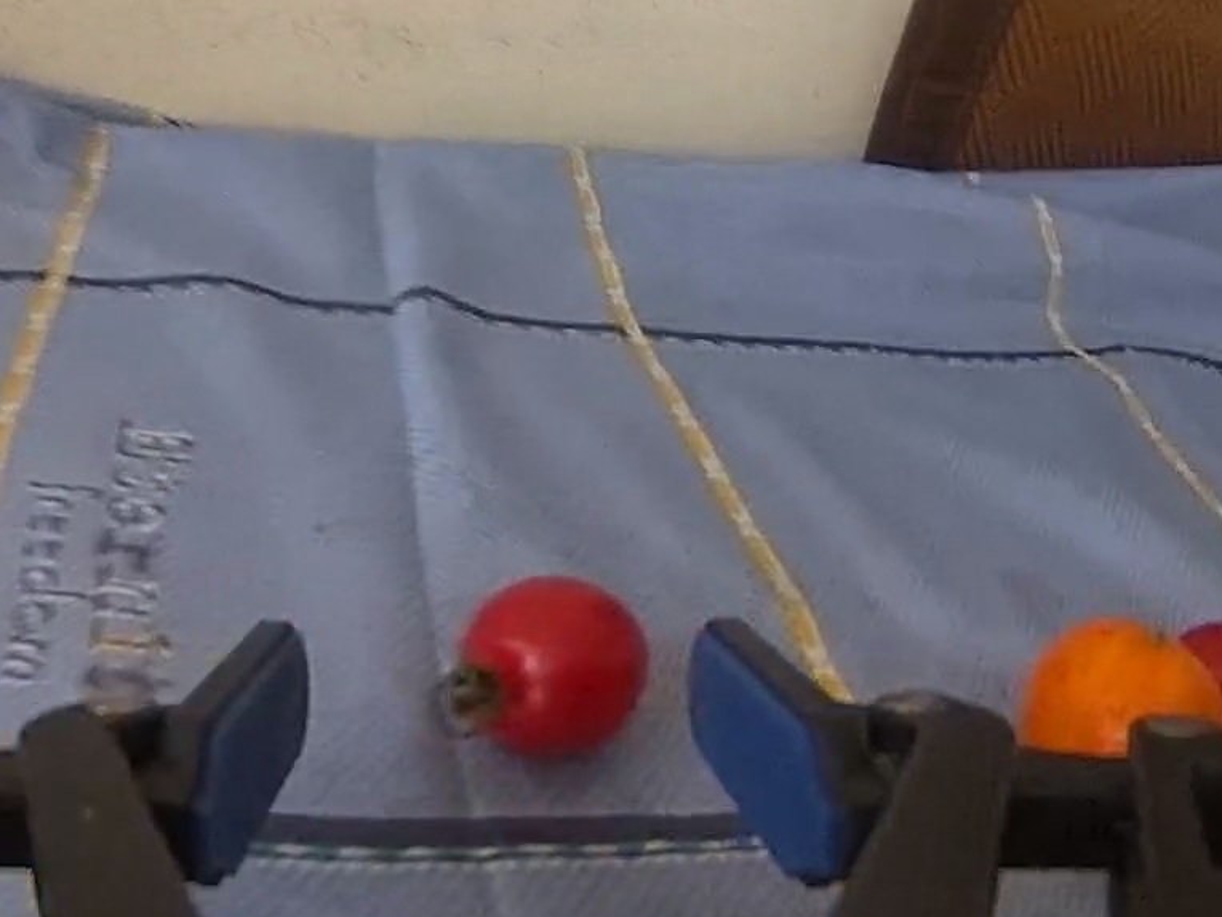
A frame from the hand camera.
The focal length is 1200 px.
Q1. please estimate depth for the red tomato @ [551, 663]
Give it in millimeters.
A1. about 175 mm

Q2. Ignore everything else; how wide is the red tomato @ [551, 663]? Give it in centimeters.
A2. about 2.9 cm

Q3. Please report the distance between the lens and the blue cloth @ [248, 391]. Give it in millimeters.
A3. about 259 mm

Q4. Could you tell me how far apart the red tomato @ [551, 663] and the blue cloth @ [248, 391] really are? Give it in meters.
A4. about 0.112 m

